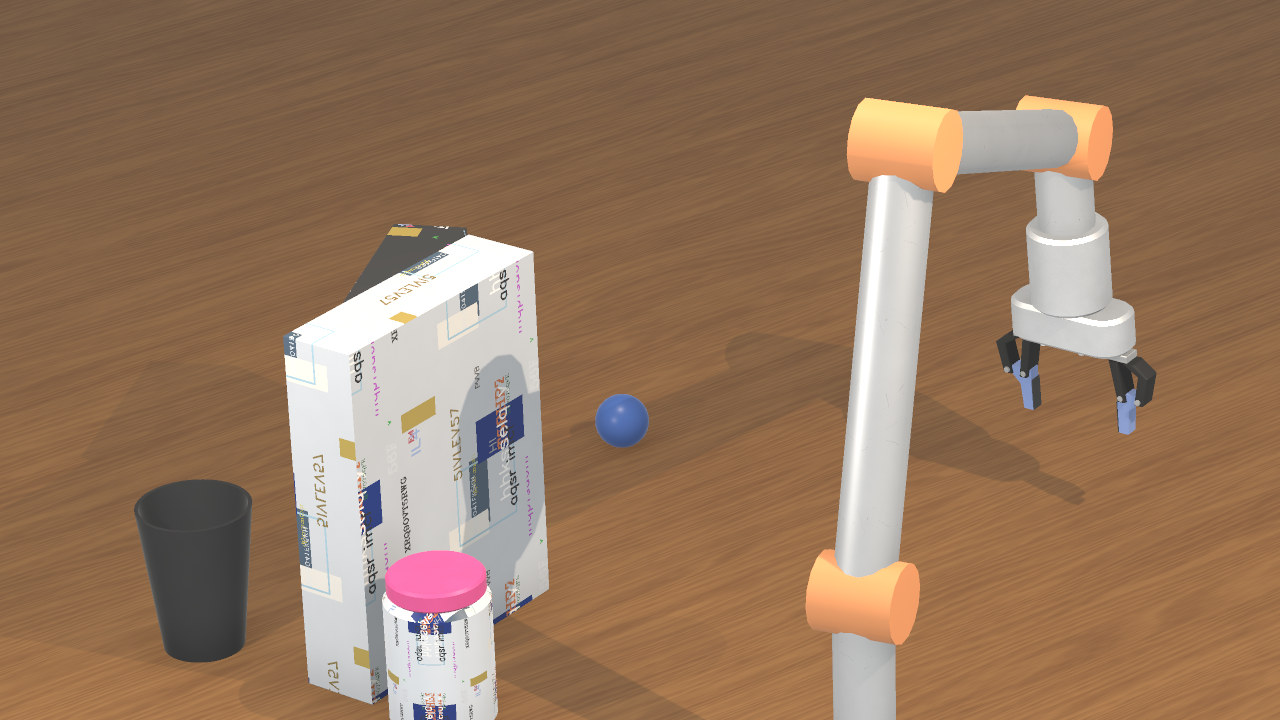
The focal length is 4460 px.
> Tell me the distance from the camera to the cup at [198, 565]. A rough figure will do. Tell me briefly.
About 3.2 m from the camera.
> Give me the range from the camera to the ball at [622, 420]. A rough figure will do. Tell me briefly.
Roughly 3.5 m from the viewpoint.
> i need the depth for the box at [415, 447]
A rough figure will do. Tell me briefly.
Maybe 3.2 m.
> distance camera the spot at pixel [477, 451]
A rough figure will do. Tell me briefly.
It's 3.2 m away.
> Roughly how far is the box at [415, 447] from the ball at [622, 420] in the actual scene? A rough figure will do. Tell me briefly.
Estimated: 0.4 m.
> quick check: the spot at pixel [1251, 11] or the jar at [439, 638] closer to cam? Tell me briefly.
The jar at [439, 638] is in front.
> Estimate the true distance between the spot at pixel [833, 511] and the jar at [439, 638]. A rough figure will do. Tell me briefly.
Just about 0.5 m.
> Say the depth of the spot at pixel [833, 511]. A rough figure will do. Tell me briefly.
About 3.4 m.
